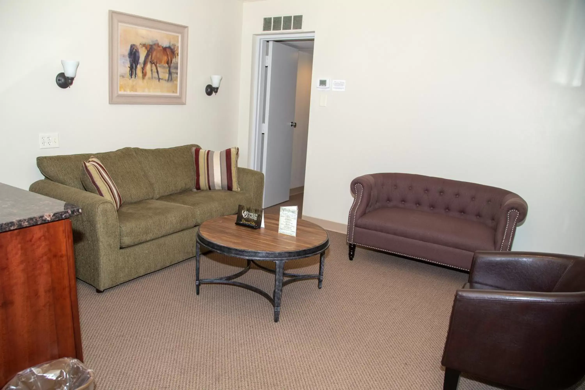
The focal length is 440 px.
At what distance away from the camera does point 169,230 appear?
3.39 meters

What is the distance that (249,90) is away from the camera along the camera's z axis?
17.6 ft

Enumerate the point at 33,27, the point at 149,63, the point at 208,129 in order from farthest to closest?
the point at 208,129 → the point at 149,63 → the point at 33,27

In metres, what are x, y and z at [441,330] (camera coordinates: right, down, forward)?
(0.96, 0.87, 2.82)

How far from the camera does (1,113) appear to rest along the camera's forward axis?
3.11 metres

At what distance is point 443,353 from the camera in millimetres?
2256

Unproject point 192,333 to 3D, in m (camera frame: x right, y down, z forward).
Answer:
(-0.59, 0.82, 2.60)

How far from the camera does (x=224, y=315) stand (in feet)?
9.30

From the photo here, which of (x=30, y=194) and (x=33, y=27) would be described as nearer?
(x=30, y=194)

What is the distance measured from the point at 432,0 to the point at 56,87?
11.0 ft

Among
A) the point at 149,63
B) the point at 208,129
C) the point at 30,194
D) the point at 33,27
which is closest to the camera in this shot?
the point at 30,194

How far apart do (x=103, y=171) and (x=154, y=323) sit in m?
1.30

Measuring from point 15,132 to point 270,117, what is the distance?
2.91 metres

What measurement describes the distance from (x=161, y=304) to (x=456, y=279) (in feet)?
7.88

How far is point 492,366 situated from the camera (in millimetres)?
1935

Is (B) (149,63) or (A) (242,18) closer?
(B) (149,63)

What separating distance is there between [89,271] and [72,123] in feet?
4.35

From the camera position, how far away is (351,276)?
362 cm

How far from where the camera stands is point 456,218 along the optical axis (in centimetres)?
393

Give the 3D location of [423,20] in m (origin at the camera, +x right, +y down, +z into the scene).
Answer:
(1.24, -1.65, 4.15)

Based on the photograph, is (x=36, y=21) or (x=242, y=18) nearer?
(x=36, y=21)

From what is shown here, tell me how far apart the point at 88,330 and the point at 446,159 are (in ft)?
11.0

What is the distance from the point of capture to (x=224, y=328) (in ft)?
8.82
